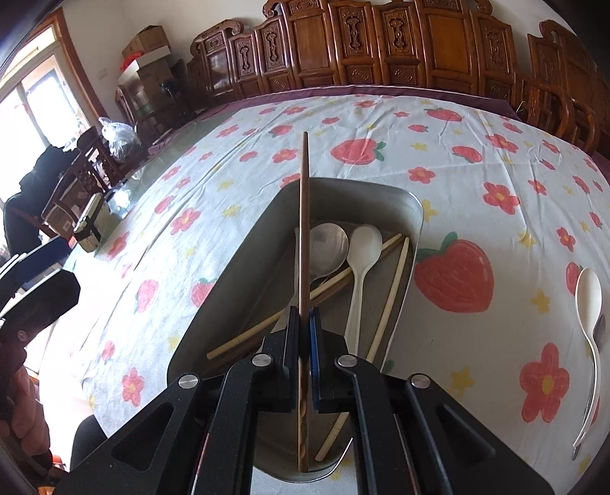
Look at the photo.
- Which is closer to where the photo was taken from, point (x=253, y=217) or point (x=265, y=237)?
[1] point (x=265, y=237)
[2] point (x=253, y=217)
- 1
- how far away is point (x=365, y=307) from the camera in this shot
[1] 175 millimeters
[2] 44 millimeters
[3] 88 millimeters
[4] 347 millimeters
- 1
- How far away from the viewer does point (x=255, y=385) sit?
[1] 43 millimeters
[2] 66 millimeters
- 2
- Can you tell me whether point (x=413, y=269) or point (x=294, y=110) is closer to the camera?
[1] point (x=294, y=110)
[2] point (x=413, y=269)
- 2
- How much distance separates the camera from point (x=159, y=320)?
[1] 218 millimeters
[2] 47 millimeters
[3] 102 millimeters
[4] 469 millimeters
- 1
